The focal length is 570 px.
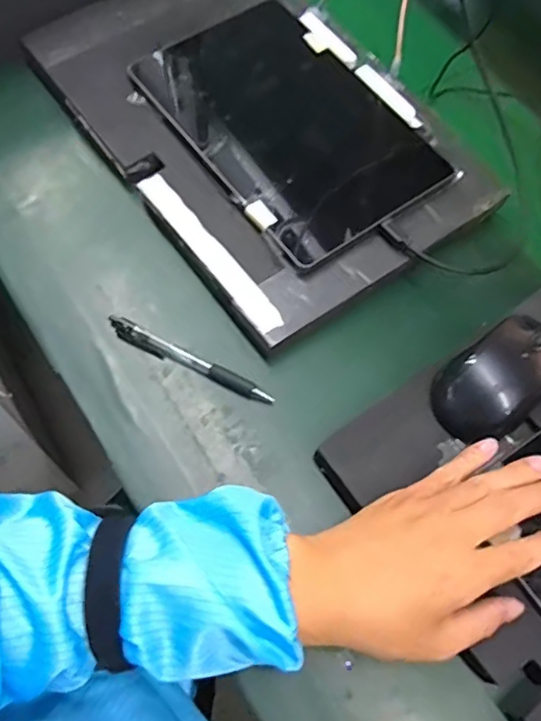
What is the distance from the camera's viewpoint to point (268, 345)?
43.0 cm

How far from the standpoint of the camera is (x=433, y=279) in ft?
1.559

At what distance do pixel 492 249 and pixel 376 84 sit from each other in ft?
0.584

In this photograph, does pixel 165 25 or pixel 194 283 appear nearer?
pixel 194 283

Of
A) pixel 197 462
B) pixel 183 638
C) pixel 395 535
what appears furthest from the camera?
pixel 197 462

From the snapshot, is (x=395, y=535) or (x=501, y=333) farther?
(x=501, y=333)

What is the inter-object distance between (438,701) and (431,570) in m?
0.105

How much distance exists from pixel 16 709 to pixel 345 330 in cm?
35.3

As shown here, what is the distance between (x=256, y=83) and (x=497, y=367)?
32.3cm

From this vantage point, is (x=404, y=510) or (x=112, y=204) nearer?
(x=404, y=510)

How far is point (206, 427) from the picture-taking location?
0.426 m

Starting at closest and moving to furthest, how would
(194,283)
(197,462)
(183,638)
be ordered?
(183,638), (197,462), (194,283)

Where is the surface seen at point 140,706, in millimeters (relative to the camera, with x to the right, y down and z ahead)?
(-95, 255, 410)

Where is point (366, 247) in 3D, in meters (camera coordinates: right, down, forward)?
(0.077, -0.091, 0.469)

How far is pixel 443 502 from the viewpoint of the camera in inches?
13.72

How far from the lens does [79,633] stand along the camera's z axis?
30.5 centimetres

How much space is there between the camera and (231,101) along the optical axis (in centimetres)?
50.4

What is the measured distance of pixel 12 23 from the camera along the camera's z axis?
0.520 metres

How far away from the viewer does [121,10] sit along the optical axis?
21.67 inches

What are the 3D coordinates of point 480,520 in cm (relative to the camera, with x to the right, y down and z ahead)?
(12.4, 9.4, 33.9)

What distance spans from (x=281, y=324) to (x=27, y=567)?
23.9 centimetres

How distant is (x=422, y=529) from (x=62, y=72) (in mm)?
493

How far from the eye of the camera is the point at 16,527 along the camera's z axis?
334mm
